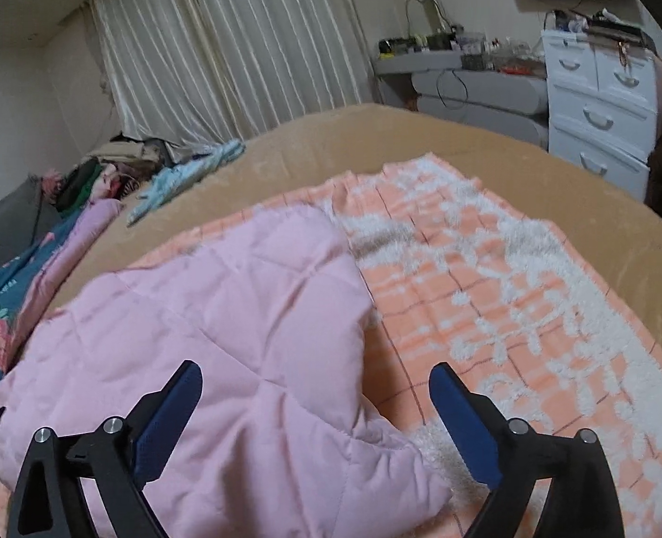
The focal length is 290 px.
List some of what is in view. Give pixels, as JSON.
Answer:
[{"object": "white drawer chest", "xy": [600, 109]}]

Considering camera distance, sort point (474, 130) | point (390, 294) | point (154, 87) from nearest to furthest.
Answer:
point (390, 294)
point (474, 130)
point (154, 87)

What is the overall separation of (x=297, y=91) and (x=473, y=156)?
2254mm

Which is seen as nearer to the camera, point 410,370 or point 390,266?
point 410,370

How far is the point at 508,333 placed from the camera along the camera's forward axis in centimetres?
19.2

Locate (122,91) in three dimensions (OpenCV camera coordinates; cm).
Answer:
(-179.0, -161.1, 167.4)

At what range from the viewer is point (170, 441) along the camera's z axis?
2.83 inches

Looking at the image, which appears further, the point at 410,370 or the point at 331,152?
the point at 331,152

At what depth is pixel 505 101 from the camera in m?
1.034

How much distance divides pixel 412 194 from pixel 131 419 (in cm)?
40.6

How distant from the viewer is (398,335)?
22.4cm

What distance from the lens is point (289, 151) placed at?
2.726 ft

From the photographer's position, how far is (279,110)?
2.256 metres

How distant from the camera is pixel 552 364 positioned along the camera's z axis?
6.19 inches

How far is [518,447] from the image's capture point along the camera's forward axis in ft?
0.174

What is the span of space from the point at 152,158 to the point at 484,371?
7.835 feet

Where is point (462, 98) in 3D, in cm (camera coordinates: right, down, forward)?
(76.2, -97.8, 131.7)

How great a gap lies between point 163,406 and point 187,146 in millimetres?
2676
